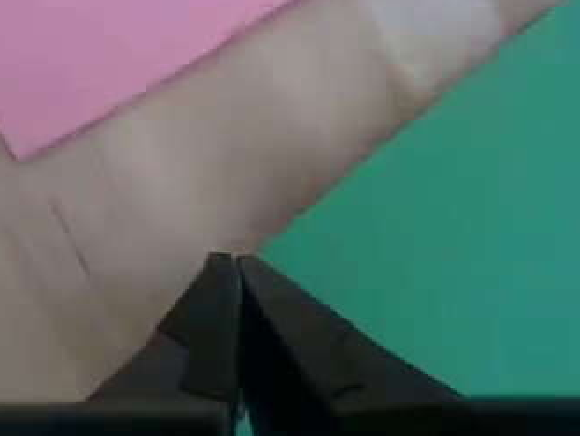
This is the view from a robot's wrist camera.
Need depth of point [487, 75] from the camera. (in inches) Around 8.4 in
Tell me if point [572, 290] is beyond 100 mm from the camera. Yep
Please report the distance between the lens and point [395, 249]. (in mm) Around 180 mm
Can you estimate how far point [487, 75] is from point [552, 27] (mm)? Around 44 mm
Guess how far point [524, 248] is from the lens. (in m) Around 0.209 m
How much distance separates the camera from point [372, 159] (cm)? Around 18.1 cm
